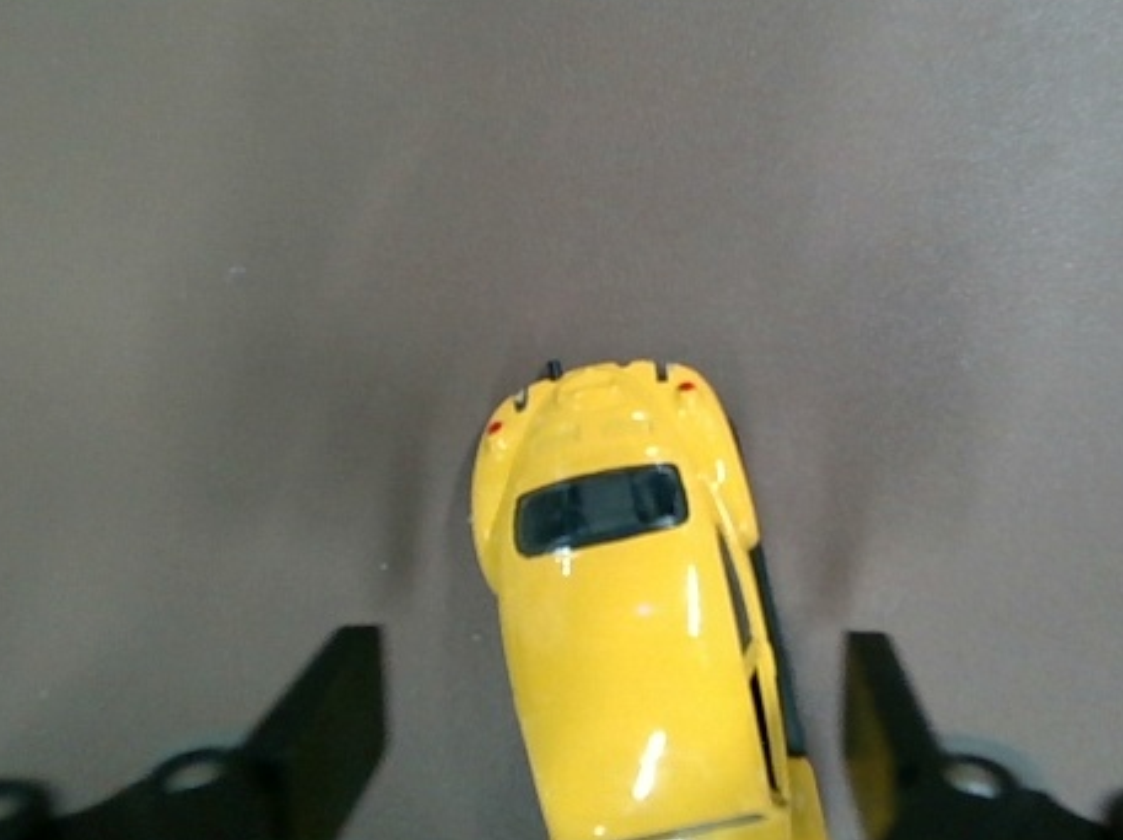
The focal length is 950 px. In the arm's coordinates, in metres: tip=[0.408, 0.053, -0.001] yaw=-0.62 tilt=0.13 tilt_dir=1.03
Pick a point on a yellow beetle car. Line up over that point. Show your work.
Yellow beetle car: at (615, 531)
Where the gripper would land: (621, 666)
Offset right in the picture ≈ 0.001 m
Offset up in the picture ≈ 0.026 m
Picture right, in the arm's axes = (cos(yaw), sin(yaw)) = (cos(-0.62), sin(-0.62)) = (0.814, -0.581)
Picture up, in the arm's axes = (-sin(yaw), cos(yaw)) = (0.581, 0.814)
Move = offset right × picture right + offset up × picture up = 0.001 × (0.814, -0.581) + 0.026 × (0.581, 0.814) = (0.016, 0.021) m
Target = tip + move = (0.408, 0.053) + (0.016, 0.021) = (0.424, 0.074) m
Length of the move = √(0.016² + 0.021²) = 0.026 m
Lined up to begin with (within 0.02 m)? 0.026 ≥ 0.02, so no
